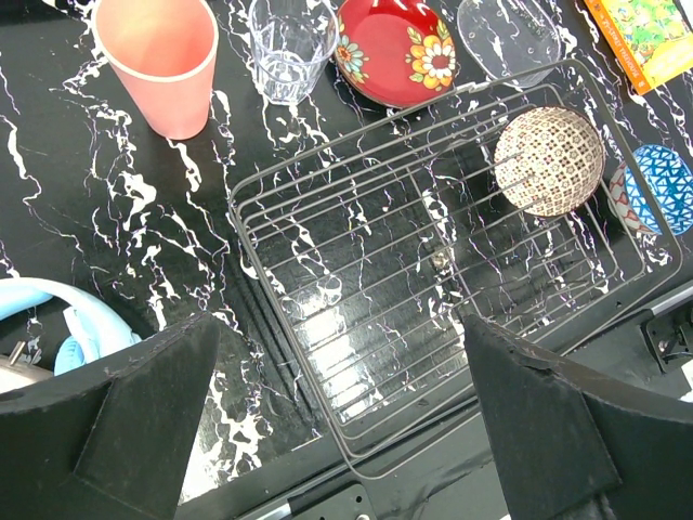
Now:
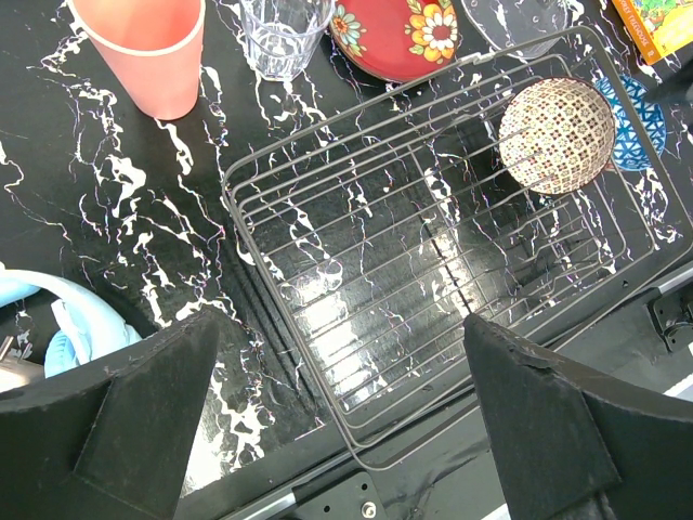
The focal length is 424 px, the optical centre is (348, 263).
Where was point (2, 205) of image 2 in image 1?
[20, 217]
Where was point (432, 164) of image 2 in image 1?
[430, 185]
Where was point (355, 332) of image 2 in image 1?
[353, 346]
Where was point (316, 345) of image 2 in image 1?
[315, 357]
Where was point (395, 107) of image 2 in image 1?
[395, 131]
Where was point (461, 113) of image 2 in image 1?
[458, 137]
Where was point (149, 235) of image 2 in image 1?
[157, 248]
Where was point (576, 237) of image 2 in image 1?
[570, 258]
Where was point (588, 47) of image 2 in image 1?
[580, 77]
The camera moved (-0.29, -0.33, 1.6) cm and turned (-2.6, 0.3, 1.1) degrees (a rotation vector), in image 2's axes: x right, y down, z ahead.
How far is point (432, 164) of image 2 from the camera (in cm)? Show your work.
Match in image 1: (430, 185)
Lens distortion: small
Corrected for the turn = (430, 185) rotated by (2.6, -0.3, -1.1) degrees = (427, 163)
Disparity in x = 427 - 432 = -5 px, too small to triangulate
Depth ~ 47.7 cm
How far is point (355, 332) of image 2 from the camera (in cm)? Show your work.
Match in image 1: (353, 346)
Lens distortion: small
Corrected for the turn = (353, 346) rotated by (2.6, -0.3, -1.1) degrees = (352, 326)
Disparity in y = 326 - 332 = -6 px, too small to triangulate
Depth ~ 42.9 cm
